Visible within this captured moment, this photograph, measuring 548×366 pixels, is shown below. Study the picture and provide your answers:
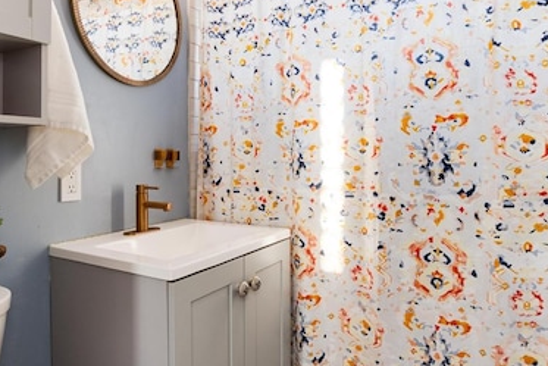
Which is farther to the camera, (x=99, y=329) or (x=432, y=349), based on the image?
(x=432, y=349)

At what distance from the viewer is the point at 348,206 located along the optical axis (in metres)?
1.68

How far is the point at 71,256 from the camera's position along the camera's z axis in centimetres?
133

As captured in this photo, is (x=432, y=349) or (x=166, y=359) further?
(x=432, y=349)

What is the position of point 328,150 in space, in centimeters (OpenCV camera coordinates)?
(20, -13, 170)

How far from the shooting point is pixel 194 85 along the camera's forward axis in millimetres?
1980

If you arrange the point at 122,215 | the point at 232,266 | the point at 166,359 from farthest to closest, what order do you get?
the point at 122,215 → the point at 232,266 → the point at 166,359

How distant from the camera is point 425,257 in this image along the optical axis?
157 centimetres

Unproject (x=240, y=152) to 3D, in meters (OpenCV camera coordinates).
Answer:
(-0.15, -0.13, 1.87)

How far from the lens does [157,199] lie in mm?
1836

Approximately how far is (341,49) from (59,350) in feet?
4.71

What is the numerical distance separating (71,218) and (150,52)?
75 cm

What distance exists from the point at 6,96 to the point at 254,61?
98 cm

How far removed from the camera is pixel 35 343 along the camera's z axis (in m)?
1.35

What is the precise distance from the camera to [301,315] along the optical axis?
5.89 ft

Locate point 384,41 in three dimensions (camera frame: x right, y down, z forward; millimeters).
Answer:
(386, -504, 1582)

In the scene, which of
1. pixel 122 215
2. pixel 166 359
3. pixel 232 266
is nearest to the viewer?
pixel 166 359

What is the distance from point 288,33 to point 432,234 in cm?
93

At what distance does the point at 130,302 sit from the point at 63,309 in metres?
0.31

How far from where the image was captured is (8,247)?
4.08ft

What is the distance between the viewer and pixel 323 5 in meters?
1.68

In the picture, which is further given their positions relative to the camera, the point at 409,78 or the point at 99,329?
the point at 409,78

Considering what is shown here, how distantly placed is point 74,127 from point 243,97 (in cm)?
84
